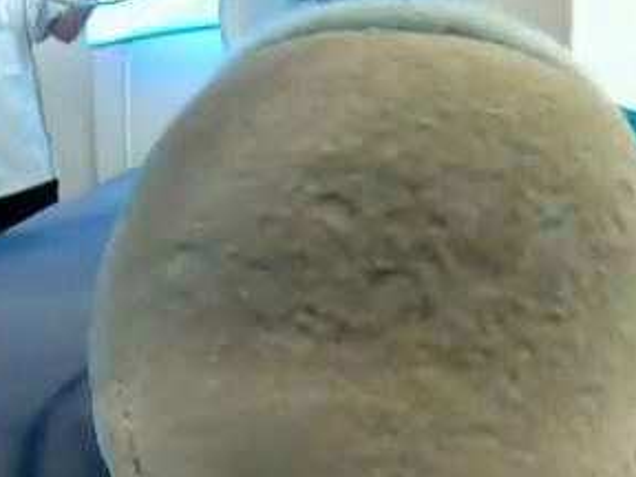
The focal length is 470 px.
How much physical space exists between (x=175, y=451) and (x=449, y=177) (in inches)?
1.64

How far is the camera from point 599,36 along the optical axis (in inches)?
57.55

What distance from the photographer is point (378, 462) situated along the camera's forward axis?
42 millimetres

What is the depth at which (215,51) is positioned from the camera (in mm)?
1802

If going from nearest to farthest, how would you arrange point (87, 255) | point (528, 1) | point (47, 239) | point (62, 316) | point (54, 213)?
point (62, 316), point (87, 255), point (47, 239), point (54, 213), point (528, 1)

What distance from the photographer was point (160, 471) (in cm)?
4.7

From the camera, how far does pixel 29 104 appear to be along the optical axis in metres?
0.863

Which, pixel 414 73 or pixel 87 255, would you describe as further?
pixel 87 255

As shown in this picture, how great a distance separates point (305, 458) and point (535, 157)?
0.040 m

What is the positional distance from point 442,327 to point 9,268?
413 mm

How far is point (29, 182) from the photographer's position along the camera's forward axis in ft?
2.847

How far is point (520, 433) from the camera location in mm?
42

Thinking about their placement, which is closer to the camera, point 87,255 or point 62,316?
point 62,316

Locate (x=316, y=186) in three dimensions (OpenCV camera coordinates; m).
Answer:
(0.000, -0.005, 0.047)

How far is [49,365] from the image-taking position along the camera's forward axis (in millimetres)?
203

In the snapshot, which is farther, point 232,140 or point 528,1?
point 528,1

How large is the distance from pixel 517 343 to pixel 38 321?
0.942 ft

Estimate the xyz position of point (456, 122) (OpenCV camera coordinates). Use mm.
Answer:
(14, -13, 46)

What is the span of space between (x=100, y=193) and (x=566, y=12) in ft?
5.456

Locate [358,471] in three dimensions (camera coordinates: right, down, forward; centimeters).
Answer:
(0.4, 2.3, 4.2)

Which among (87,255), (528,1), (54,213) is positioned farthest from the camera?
(528,1)

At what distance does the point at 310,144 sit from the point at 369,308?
0.71 inches

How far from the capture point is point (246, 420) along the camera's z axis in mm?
45
